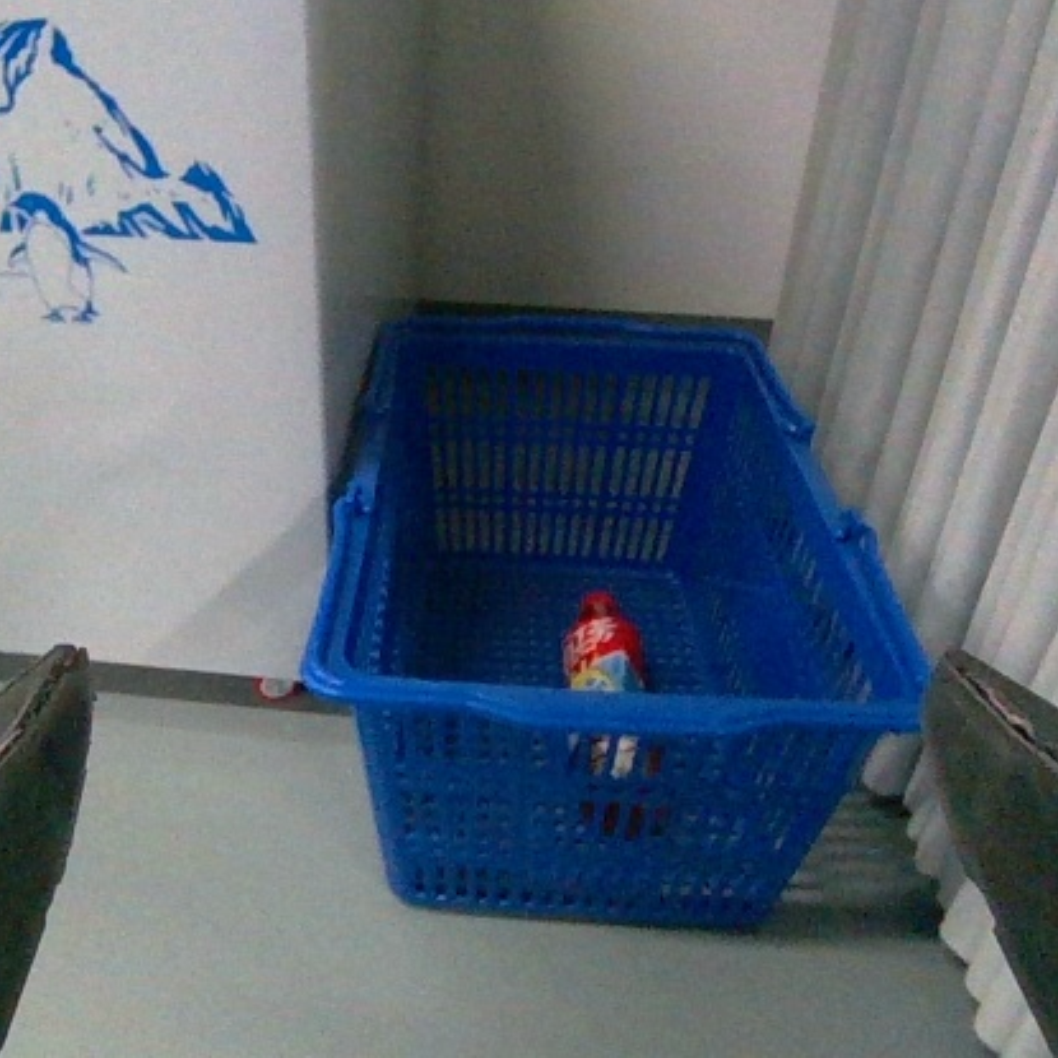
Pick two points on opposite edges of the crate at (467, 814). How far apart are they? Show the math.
True span ≈ 33.8 cm
Edges: (319, 598), (919, 644)
Span in pixels = √((919 - 319)² + (644 - 598)²) = 602 px
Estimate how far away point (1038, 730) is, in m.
0.085
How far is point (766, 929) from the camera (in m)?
0.688
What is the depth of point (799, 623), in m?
0.698
